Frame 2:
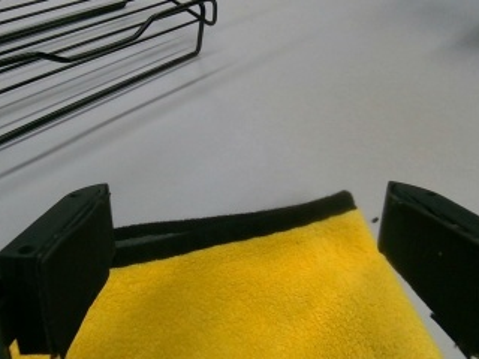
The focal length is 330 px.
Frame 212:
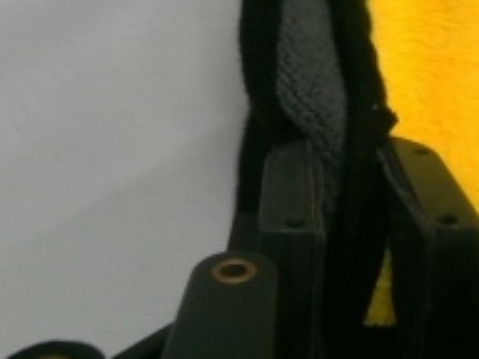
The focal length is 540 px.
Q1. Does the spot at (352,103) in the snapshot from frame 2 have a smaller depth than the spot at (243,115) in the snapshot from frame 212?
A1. no

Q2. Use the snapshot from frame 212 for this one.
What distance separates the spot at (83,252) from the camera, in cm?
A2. 12.5cm

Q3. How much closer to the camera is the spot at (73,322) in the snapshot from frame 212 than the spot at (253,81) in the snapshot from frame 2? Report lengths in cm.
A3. 14.9cm

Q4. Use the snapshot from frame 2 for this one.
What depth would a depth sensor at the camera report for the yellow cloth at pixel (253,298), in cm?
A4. 15.8cm

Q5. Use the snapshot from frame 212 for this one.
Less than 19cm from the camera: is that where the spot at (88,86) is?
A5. yes

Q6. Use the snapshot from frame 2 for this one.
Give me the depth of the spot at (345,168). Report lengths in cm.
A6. 22.4cm

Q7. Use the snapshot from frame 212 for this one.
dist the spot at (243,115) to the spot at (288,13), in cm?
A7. 2.9cm

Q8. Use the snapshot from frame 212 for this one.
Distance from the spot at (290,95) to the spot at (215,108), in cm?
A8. 3.4cm

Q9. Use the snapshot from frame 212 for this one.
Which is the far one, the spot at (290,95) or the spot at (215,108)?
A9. the spot at (215,108)

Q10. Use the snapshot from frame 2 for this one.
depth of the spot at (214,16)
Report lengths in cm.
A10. 32.2cm

